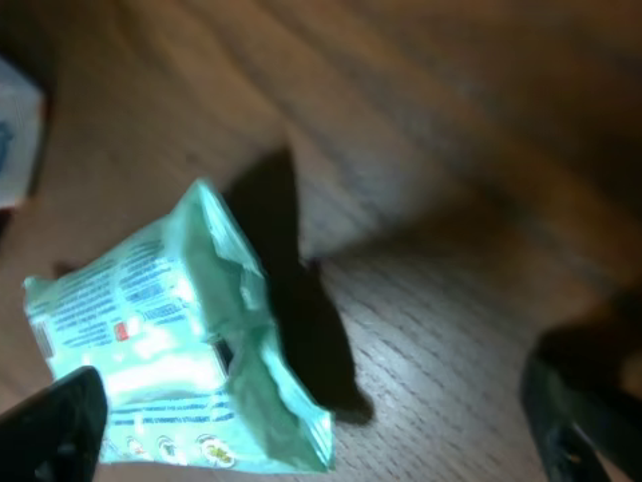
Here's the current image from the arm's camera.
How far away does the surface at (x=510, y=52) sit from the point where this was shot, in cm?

8.6 centimeters

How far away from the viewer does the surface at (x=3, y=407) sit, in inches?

9.6 inches

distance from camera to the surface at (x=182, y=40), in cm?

12.5 centimeters

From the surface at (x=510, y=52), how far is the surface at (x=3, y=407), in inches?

11.9 inches

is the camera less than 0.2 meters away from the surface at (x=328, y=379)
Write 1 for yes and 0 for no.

1

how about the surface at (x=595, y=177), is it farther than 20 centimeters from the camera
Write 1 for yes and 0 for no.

0

